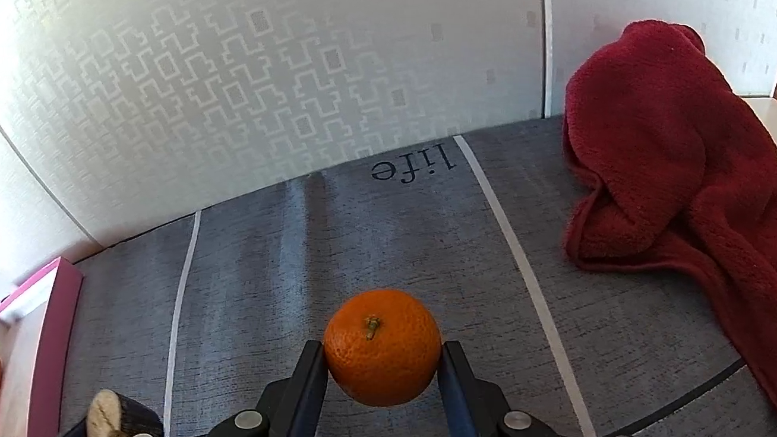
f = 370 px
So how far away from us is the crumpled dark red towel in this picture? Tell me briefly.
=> About 5.4 in from the camera.
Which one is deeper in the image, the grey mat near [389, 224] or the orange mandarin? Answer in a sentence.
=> It would be the grey mat.
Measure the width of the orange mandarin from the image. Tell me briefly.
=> Best guess: 1.4 in.
